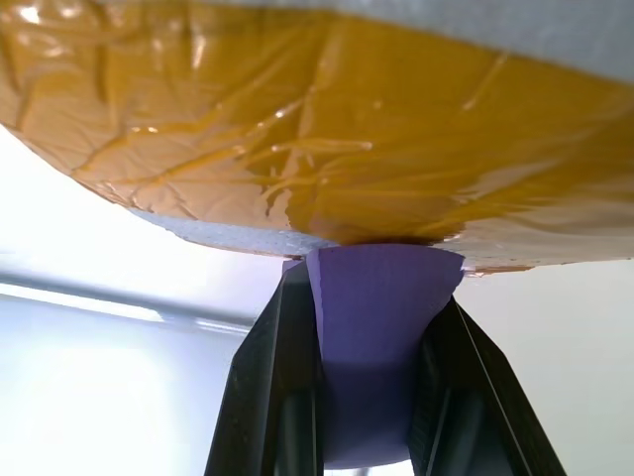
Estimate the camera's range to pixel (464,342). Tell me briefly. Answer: 68 millimeters, roughly.
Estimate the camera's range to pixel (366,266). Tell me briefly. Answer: 63 millimeters, roughly.
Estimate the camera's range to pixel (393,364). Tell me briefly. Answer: 68 millimeters, roughly.
